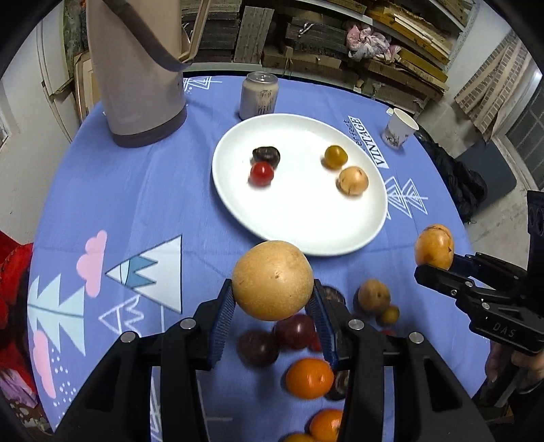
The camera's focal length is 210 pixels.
The paper cup seen at (400, 128) is more remote from the camera than the dark fruit seen at (266, 155) by 89 mm.
The red tomato seen at (262, 173) is more remote from the camera than the round tan fruit seen at (272, 281) by 159 mm.
The can seen at (259, 95) is more remote from the camera than point (286, 289) by 192 mm.
The distance between the camera and the white plate seen at (306, 238) comes out to 255 mm.
distance from the round tan fruit seen at (272, 281) to the yellow fruit seen at (335, 156) is roughly 260 mm
